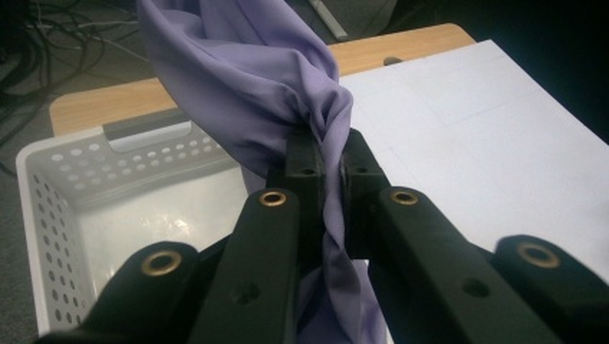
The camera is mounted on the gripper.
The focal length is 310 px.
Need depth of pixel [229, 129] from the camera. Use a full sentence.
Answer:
In this image, the depth of pixel [229, 129] is roughly 12.2 cm.
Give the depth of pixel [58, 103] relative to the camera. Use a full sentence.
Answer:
The range from the camera to pixel [58, 103] is 41.5 cm.
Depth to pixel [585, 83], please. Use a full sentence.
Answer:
Along the camera's viewing axis, pixel [585, 83] is 69.6 cm out.
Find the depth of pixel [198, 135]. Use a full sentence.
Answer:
From the lens, pixel [198, 135] is about 34.4 cm away.
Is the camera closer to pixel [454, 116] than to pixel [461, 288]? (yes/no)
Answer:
No
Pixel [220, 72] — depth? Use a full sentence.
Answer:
The distance between the lens and pixel [220, 72] is 10.9 cm.
